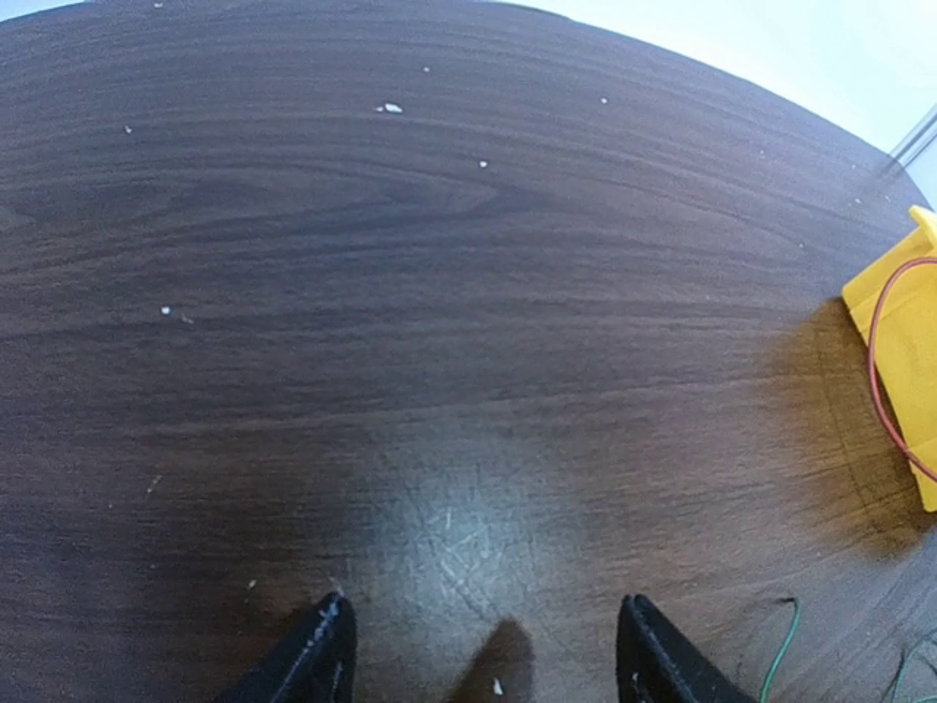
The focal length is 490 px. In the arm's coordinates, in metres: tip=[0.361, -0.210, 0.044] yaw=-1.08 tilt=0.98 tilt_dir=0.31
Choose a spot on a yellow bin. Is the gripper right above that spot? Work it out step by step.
Yellow bin: pixel (905, 336)
Spot straight below the gripper: (453, 622)
Offset right in the image ~ 0.244 m
Offset up in the image ~ 0.120 m
Image right, in the arm's axes = (cos(yaw), sin(yaw)) = (cos(-1.08), sin(-1.08)) = (0.471, -0.882)
Image up, in the arm's axes = (-sin(yaw), cos(yaw)) = (0.882, 0.471)
Move = offset right * image right + offset up * image up = 0.244 * (0.471, -0.882) + 0.120 * (0.882, 0.471) = (0.221, -0.159) m
New position = tip + move = (0.361, -0.210) + (0.221, -0.159) = (0.582, -0.369) m
Distance to move = sqrt(0.221**2 + (-0.159)**2) = 0.272 m
Lined up (within 0.02 m)? 0.272 >= 0.02, so no
